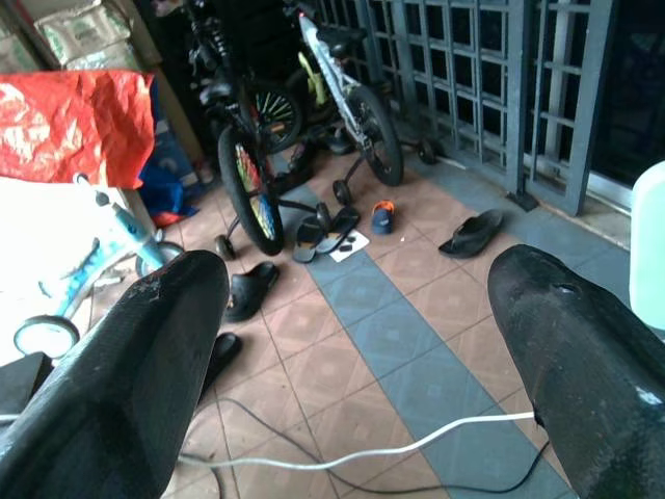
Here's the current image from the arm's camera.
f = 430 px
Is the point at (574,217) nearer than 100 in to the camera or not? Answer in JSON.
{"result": true}
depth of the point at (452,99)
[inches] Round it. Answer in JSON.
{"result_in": 53}
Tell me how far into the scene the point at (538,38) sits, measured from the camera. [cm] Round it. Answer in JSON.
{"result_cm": 102}
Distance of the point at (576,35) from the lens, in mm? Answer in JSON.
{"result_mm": 944}
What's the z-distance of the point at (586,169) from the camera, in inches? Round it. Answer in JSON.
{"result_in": 41}
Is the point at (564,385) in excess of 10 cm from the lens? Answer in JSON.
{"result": false}
